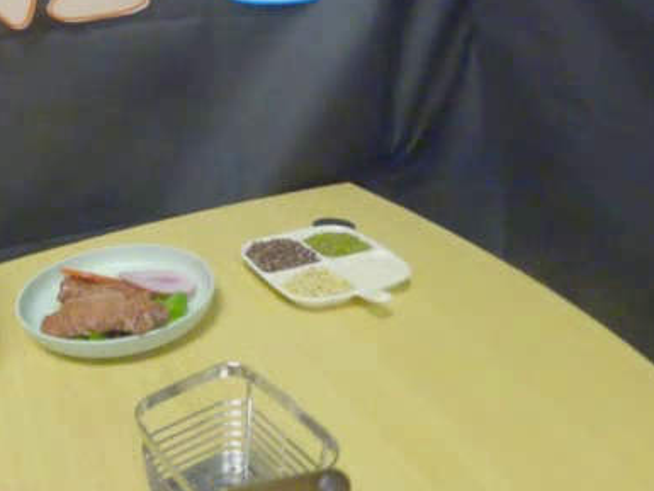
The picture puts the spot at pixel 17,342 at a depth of 47.1 cm.
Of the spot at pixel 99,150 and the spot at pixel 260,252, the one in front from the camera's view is the spot at pixel 260,252.
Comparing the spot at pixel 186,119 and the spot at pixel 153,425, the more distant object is the spot at pixel 186,119.
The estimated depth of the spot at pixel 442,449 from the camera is 38.3 cm.
